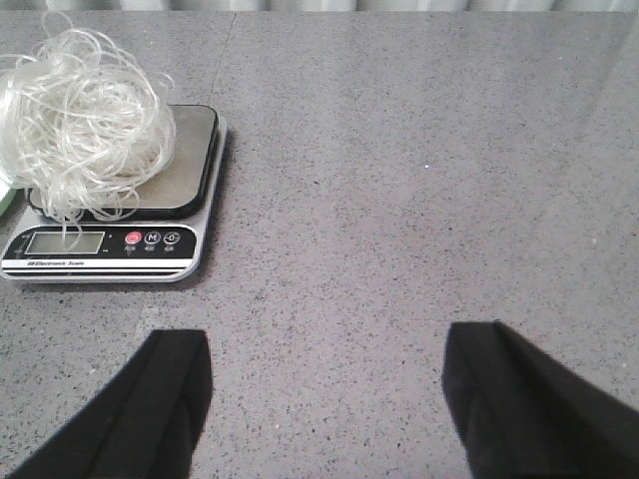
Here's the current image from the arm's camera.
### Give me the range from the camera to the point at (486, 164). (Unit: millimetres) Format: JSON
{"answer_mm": 472}

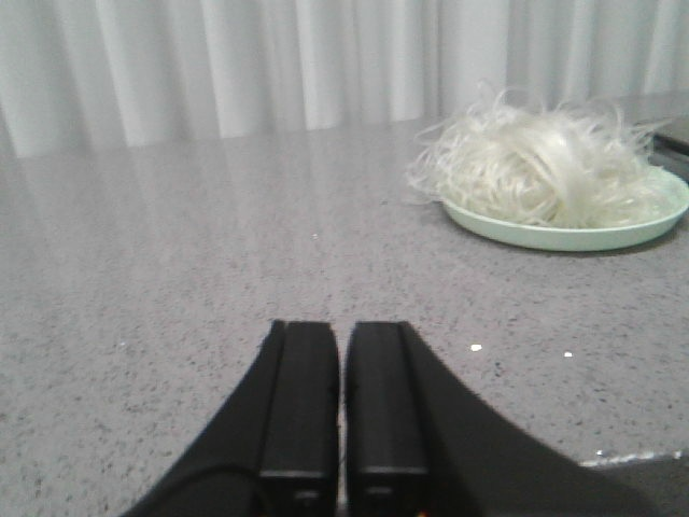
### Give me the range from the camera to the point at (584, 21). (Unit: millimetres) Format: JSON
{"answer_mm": 769}

